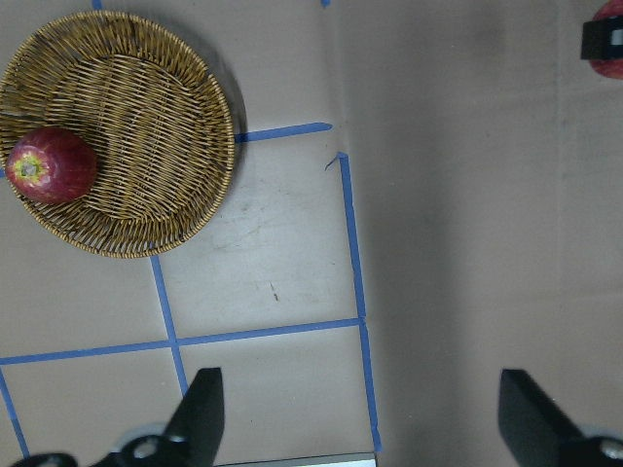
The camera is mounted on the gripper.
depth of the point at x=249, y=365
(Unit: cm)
56.6 centimeters
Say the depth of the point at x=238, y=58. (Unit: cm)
48.1 centimeters
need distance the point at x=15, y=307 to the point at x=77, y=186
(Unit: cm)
21.3 centimeters
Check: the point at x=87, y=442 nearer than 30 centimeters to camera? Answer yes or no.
no
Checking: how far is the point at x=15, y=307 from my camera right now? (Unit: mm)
553 millimeters
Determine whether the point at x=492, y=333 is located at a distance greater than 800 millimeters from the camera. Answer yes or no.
no
